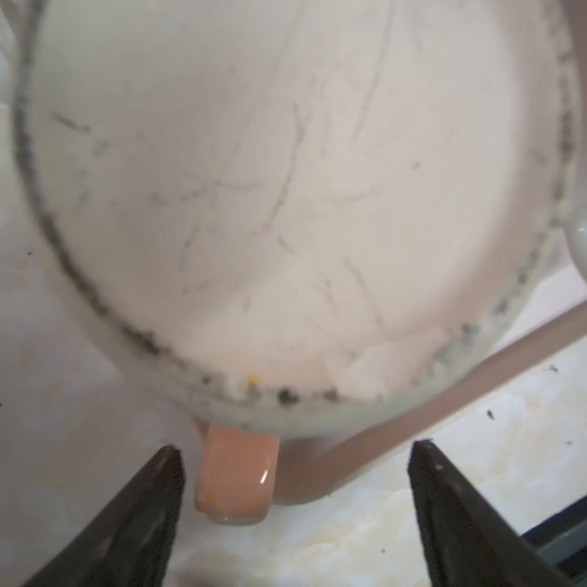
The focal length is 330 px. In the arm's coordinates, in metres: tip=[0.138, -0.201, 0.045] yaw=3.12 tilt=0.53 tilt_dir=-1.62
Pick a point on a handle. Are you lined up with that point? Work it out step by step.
Handle: pixel (236, 483)
Where the gripper would land: (289, 419)
Error right in the image ≈ -0.013 m
Error up in the image ≈ 0.004 m
Image right, in the arm's axes = (cos(yaw), sin(yaw)) = (cos(3.12), sin(3.12)) = (-1.000, 0.022)
Image up, in the arm's axes = (-sin(yaw), cos(yaw)) = (-0.022, -1.000)
Move = error right × image right + error up × image up = -0.013 × (-1.000, 0.022) + 0.004 × (-0.022, -1.000) = (0.013, -0.004) m
Goal = tip + move = (0.138, -0.201) + (0.013, -0.004) = (0.151, -0.205) m
Distance to move = √(0.013² + (-0.004)²) = 0.014 m
Lined up (within 0.02 m)? 0.014 < 0.02, so yes
